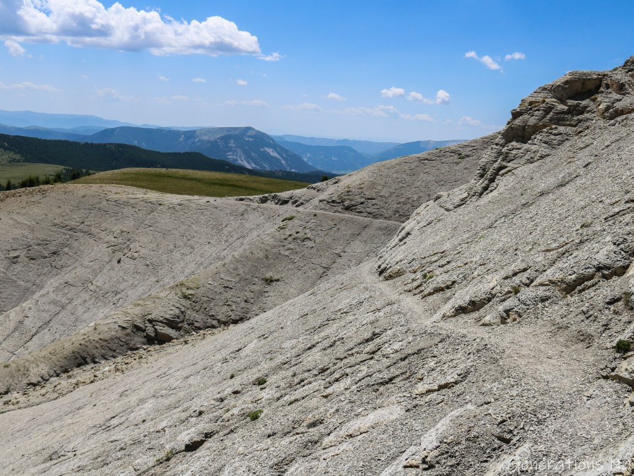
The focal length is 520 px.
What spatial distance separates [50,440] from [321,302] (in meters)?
17.9

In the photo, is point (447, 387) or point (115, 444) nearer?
point (447, 387)

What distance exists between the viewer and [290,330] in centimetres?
3067

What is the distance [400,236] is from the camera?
45.4m

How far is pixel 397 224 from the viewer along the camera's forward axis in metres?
61.1

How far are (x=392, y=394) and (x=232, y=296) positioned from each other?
117 ft

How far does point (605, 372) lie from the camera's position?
14.7 metres

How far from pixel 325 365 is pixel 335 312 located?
301 inches

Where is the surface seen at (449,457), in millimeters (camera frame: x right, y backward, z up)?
(3477, -13532, -5751)

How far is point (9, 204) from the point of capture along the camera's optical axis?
7837cm

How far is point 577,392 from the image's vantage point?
14.2m

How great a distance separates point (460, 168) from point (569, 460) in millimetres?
58611

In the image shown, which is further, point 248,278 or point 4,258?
point 4,258

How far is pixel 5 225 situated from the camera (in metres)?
73.3

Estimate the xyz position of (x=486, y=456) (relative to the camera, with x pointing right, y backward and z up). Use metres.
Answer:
(4.37, -13.33, -5.61)

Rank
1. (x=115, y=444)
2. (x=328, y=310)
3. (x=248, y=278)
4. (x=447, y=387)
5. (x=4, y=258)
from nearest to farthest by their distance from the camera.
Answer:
(x=447, y=387)
(x=115, y=444)
(x=328, y=310)
(x=248, y=278)
(x=4, y=258)

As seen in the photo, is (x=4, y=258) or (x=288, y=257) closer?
(x=288, y=257)

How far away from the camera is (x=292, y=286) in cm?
5363

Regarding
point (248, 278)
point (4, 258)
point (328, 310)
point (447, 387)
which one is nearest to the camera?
point (447, 387)

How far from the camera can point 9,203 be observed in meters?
78.6

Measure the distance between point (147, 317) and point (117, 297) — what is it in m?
14.3

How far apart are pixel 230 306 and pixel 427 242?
22475mm

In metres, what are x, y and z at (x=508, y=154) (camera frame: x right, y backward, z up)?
(15.87, -42.91, 6.90)
